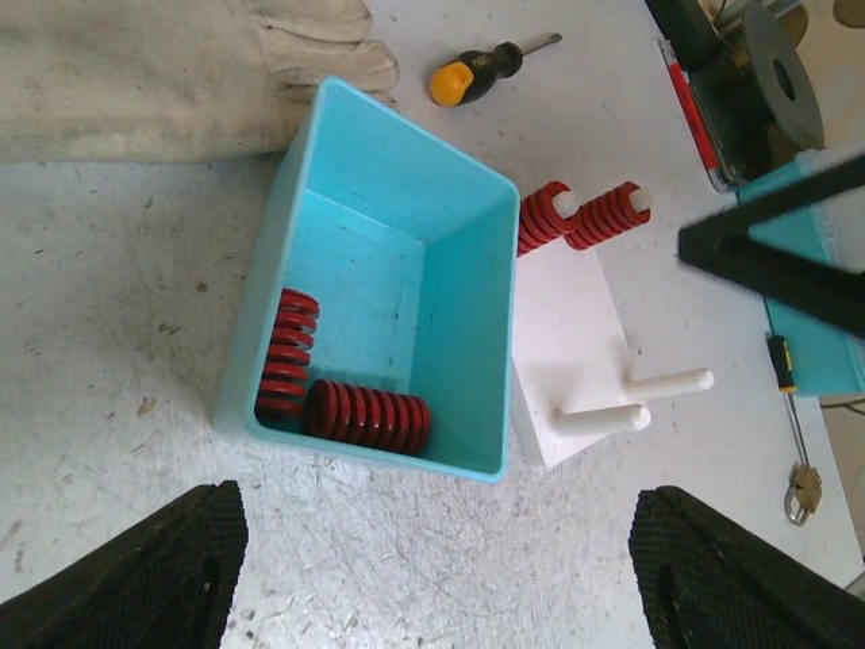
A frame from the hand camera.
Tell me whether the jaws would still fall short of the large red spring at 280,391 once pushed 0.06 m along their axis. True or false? true
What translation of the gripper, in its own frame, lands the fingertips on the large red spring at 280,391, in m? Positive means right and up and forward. [-0.065, -0.039, 0.104]
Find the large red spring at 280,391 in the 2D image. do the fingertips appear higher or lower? lower
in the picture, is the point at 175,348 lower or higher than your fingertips higher
